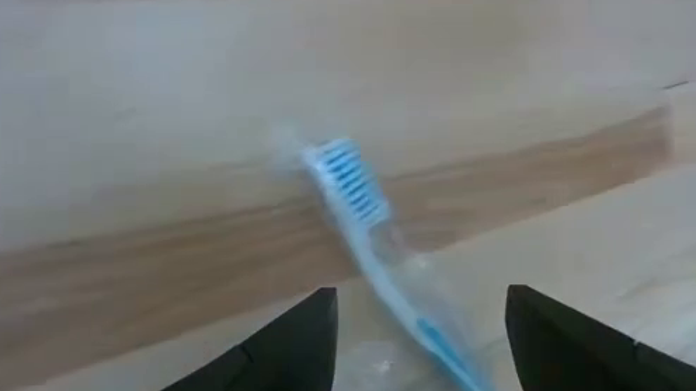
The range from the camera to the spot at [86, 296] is 11.8 cm.
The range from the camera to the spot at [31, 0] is 11.2 cm.
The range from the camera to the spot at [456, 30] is 15.6 cm.
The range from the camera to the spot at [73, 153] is 11.6 cm.
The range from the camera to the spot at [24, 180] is 11.3 cm.
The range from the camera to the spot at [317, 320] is 8.5 cm.
